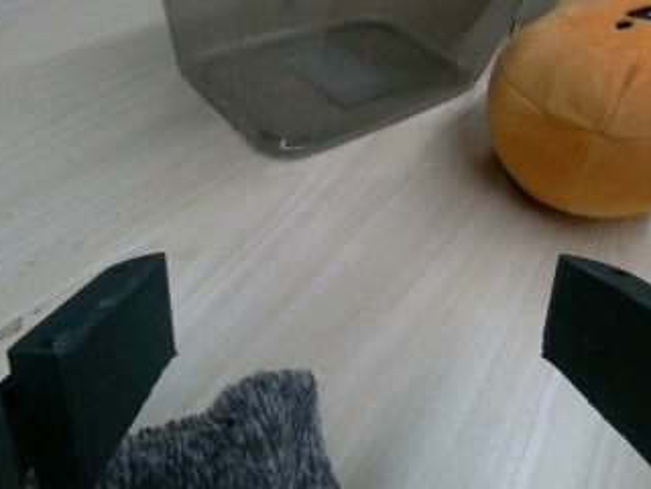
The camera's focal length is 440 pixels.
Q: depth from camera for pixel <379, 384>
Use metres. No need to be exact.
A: The camera is 0.17 metres from pixel <379, 384>.
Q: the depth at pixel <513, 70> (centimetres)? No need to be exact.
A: Looks like 21 centimetres.
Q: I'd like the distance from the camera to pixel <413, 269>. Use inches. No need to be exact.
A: It's roughly 8 inches from the lens.
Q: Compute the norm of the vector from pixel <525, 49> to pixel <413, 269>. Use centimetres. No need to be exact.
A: About 12 centimetres apart.
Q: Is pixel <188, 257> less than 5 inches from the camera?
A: no
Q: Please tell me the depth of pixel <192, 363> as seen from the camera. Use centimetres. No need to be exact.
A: Looks like 17 centimetres.
